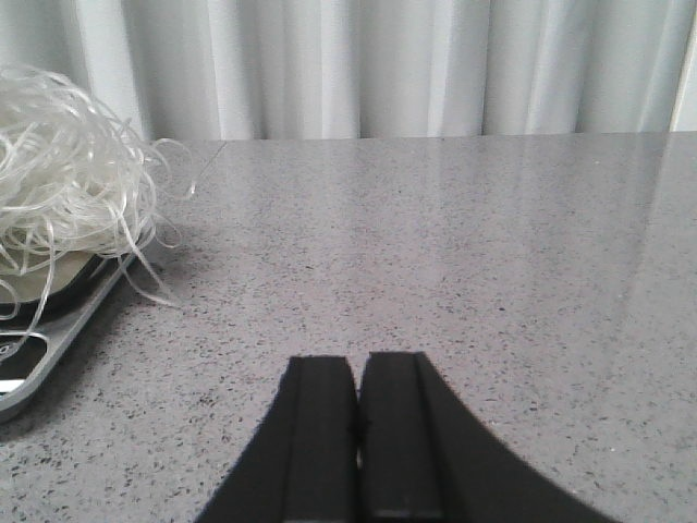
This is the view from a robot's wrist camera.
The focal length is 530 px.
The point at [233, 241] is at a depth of 16.0 inches.
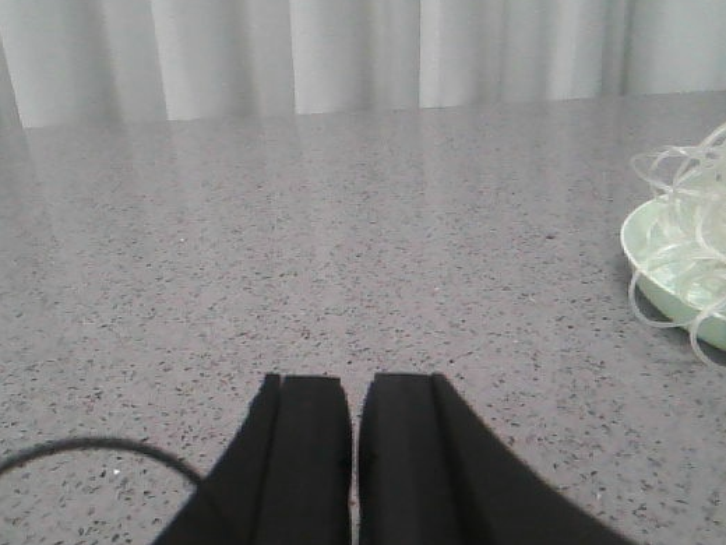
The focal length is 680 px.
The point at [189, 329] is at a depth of 12.5 inches.
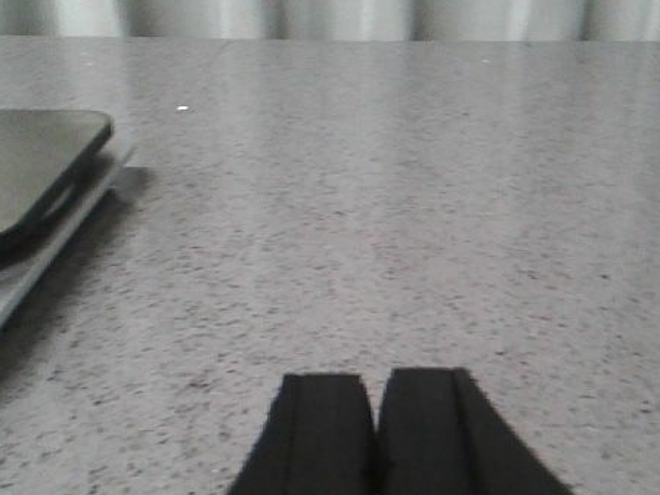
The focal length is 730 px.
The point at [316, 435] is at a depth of 3.6 inches.
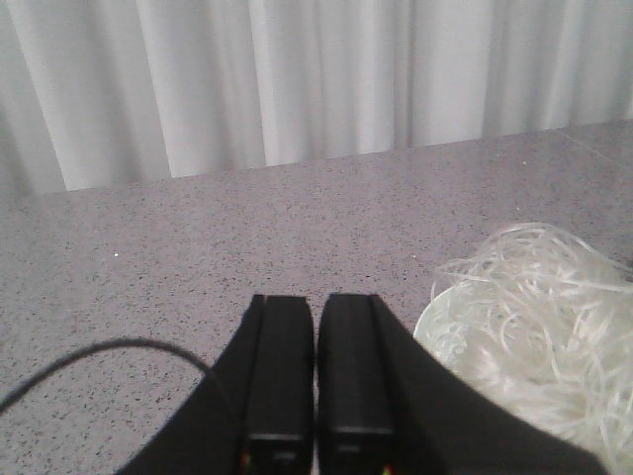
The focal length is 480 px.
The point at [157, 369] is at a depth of 13.7 inches.
